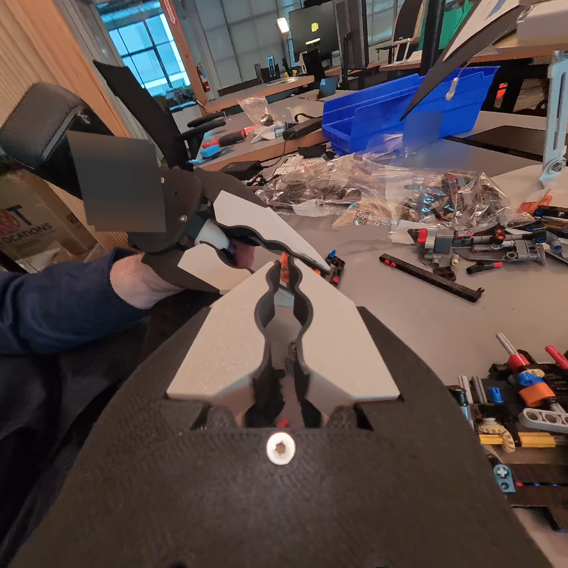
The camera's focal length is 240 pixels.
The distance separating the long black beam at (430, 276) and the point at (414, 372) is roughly twenty-one centimetres.
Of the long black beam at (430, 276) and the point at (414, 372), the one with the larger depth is the long black beam at (430, 276).
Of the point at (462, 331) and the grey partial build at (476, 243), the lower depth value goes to the point at (462, 331).
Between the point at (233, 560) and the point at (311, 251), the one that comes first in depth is the point at (233, 560).
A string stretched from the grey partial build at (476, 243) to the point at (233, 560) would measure thirty-two centimetres.
